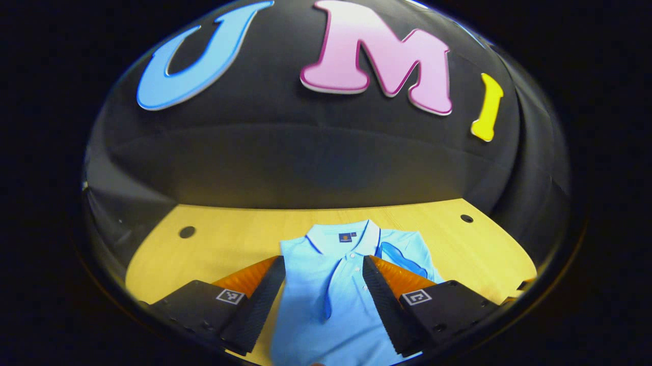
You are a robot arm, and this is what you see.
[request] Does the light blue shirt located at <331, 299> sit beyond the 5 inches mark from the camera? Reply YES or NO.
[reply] YES
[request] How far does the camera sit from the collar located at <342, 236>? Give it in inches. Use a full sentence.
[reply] Along the camera's viewing axis, the collar located at <342, 236> is 13.9 inches out.
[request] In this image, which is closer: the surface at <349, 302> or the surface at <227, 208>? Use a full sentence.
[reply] Looking at the surface at <349, 302> and the surface at <227, 208>, the camera sits closer to the surface at <349, 302>.
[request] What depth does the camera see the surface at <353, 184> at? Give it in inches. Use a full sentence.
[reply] The range from the camera to the surface at <353, 184> is 15.1 inches.
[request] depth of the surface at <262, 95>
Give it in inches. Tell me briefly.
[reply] The surface at <262, 95> is at a depth of 8.5 inches.
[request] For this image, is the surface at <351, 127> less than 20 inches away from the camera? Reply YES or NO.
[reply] YES
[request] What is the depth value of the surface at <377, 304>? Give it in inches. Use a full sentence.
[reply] Relative to the camera, the surface at <377, 304> sits at a depth of 3.3 inches.
